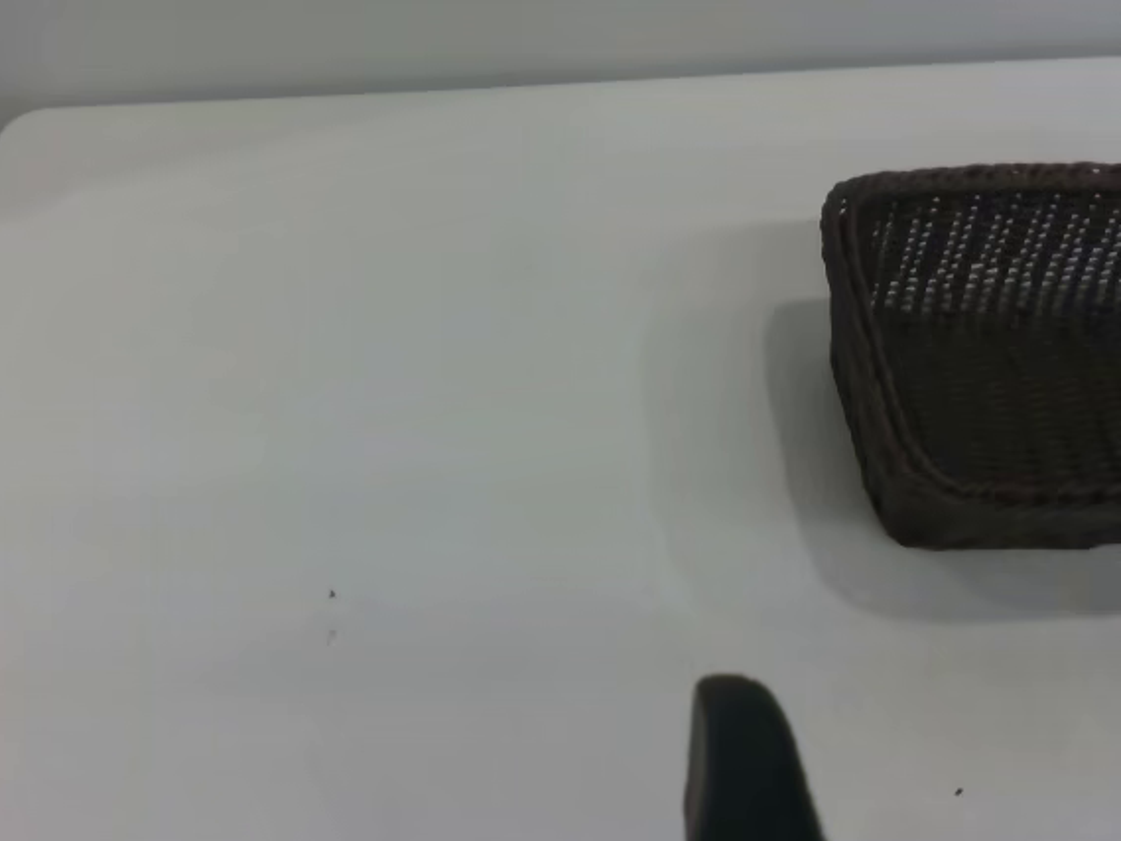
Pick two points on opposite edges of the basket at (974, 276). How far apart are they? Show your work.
Physical size ≈ 18.7 cm
Edge pixels: (971, 168), (971, 546)
Apparent size = 546 - 168 = 378 px
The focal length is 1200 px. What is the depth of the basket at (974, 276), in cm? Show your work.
Depth = focal length · physical size / apparent size = 1200 · 18.7 / 378 = 59.4 cm
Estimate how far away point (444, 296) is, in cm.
67.8
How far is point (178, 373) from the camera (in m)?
0.650
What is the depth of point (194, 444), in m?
0.624
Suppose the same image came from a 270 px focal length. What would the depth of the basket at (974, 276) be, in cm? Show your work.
Depth = focal length · physical size / apparent size = 270 · 18.7 / 378 = 13.4 cm
